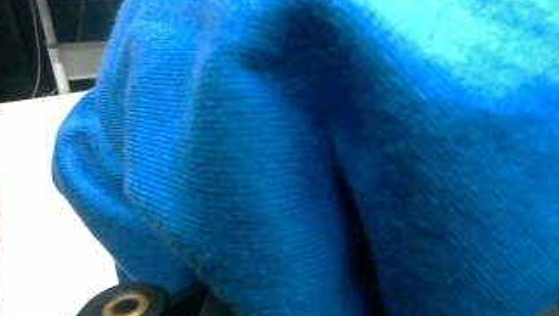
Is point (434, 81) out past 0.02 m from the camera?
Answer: yes
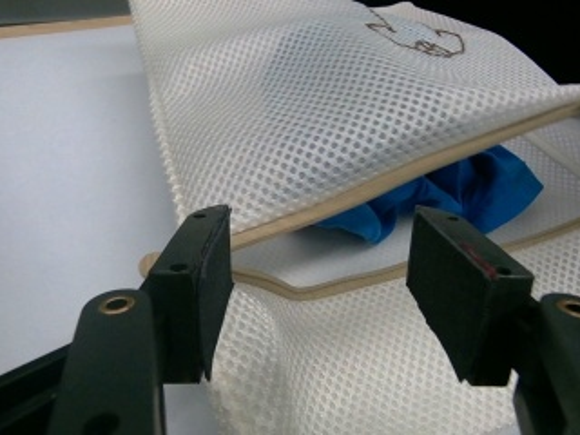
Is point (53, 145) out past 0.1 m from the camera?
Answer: yes
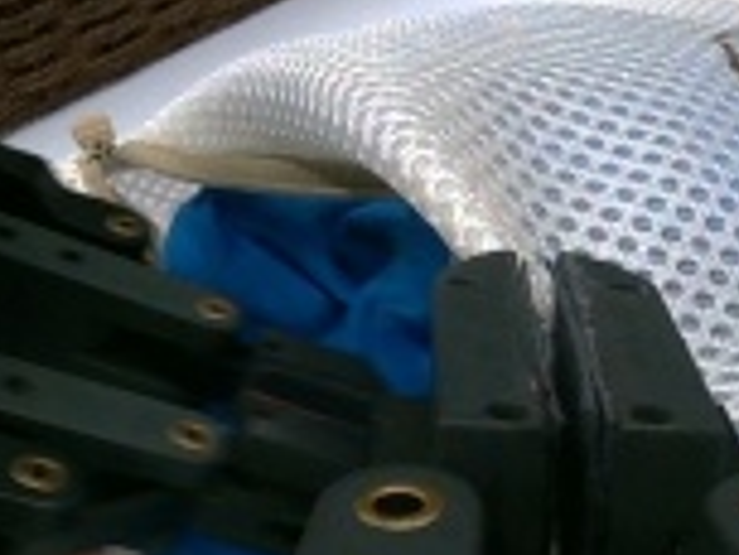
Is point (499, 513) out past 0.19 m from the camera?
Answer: no
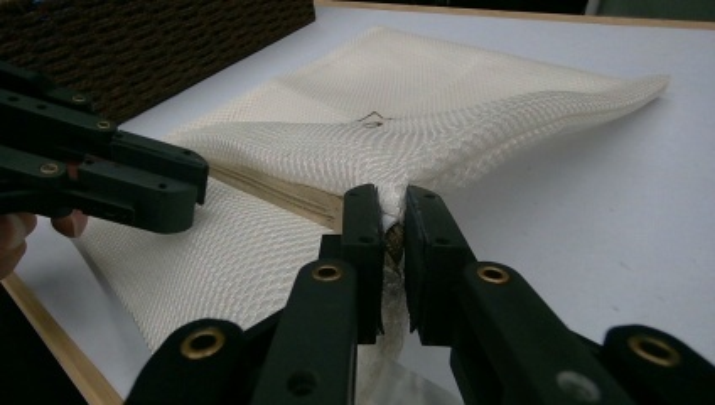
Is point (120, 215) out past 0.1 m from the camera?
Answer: yes
